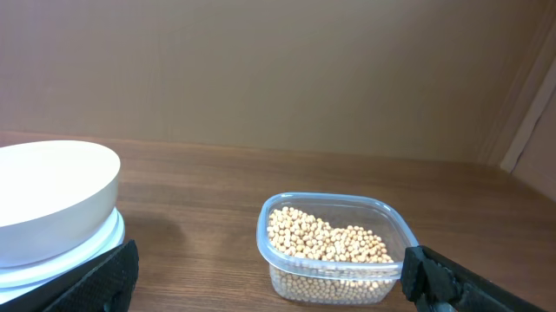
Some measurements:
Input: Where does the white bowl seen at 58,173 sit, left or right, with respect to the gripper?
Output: left
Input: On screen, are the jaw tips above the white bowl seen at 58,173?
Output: no
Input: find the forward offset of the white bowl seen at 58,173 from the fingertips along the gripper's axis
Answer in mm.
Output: 234mm
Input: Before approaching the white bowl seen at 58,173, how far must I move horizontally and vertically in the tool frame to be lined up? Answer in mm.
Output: 272mm to the left and 94mm down
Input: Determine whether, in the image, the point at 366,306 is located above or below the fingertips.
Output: below
